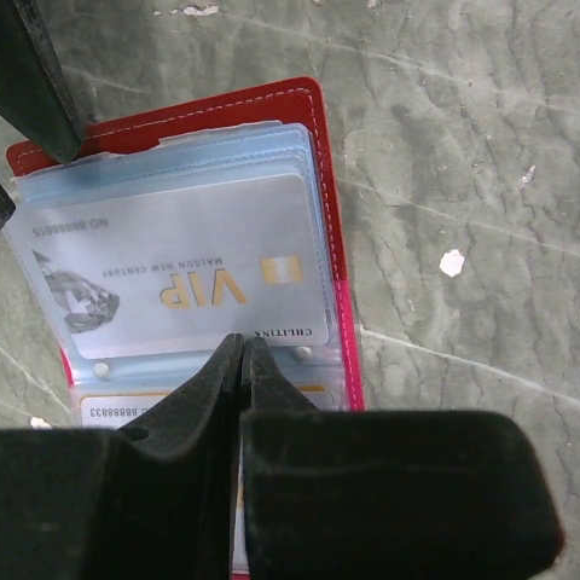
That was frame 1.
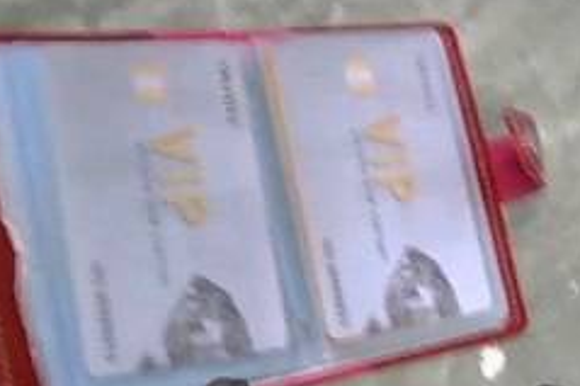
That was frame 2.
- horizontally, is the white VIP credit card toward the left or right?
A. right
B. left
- A
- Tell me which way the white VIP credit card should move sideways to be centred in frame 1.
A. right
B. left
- A
